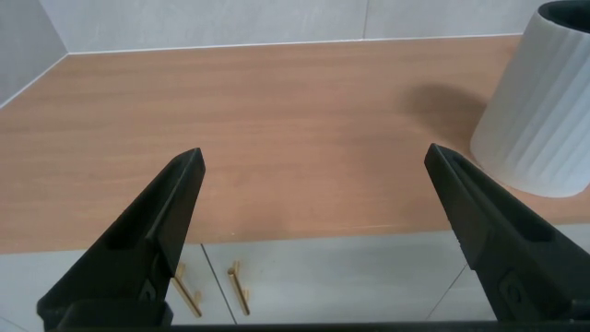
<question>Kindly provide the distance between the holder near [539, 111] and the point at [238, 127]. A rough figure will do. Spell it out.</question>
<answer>forty-two centimetres</answer>
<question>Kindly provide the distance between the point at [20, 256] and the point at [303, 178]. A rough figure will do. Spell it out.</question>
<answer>thirty-six centimetres</answer>
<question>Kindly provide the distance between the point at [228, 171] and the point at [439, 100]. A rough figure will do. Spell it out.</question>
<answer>forty-two centimetres</answer>
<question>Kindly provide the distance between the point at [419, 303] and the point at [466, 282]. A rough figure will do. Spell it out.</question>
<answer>eleven centimetres</answer>
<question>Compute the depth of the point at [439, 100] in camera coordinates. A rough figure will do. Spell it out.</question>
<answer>fifty-seven centimetres</answer>
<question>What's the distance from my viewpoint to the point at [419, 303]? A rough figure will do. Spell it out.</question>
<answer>sixty centimetres</answer>
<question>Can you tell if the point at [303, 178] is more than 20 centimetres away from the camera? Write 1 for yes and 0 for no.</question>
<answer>1</answer>
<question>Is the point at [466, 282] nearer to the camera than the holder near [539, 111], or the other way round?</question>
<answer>the holder near [539, 111]</answer>
